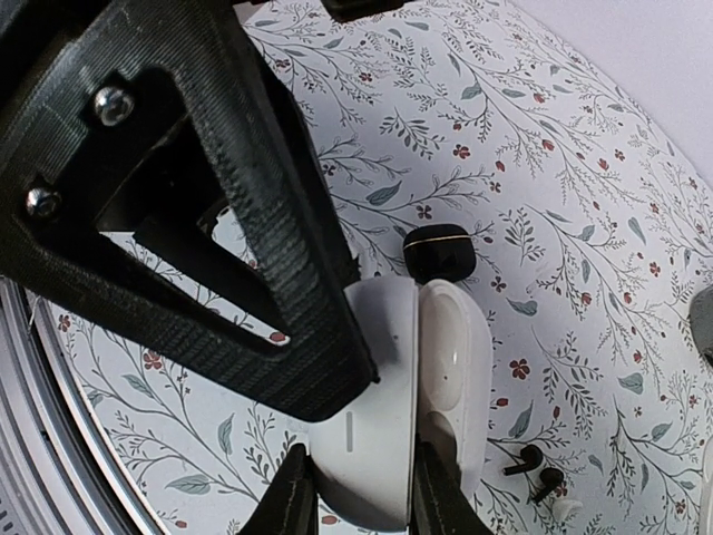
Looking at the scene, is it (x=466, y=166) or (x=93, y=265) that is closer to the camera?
(x=93, y=265)

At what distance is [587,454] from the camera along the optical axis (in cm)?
23.8

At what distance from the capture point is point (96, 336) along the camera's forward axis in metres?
0.243

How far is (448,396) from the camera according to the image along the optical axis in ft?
0.282

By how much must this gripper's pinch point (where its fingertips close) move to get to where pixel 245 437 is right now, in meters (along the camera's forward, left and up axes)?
(0.137, 0.077, -0.063)

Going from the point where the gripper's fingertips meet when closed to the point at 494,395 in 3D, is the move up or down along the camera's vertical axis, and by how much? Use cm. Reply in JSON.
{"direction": "down", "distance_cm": 4.2}

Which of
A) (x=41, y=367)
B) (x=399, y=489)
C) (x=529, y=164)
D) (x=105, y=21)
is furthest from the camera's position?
(x=529, y=164)

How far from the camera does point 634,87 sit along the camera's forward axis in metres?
0.398

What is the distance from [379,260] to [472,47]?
0.314m

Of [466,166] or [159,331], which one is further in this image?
[466,166]

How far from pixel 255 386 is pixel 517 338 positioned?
25.3 cm

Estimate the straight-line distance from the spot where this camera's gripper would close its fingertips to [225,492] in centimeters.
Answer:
18.1

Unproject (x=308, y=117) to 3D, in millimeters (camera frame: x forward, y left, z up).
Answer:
(332, 46, 137)

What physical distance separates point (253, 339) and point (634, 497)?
355 mm

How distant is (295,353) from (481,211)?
280 millimetres

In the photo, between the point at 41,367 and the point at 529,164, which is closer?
the point at 41,367

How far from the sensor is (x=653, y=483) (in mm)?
228

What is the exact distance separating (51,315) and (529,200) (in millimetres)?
433

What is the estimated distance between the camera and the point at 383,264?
0.284 m

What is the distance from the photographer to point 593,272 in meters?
0.298

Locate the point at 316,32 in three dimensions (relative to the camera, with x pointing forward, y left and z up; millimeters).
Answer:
(385, 48, 271)

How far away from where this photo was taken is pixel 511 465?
23.4cm

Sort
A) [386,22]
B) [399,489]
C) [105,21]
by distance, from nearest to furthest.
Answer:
1. [105,21]
2. [399,489]
3. [386,22]

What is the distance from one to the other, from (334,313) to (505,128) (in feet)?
1.178

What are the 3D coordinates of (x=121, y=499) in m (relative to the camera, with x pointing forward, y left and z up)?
(0.203, 0.172, -0.171)

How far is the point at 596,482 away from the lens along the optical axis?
0.229m

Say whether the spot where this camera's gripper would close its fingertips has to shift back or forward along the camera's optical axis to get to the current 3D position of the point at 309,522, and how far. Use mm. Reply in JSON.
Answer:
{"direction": "back", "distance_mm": 20}
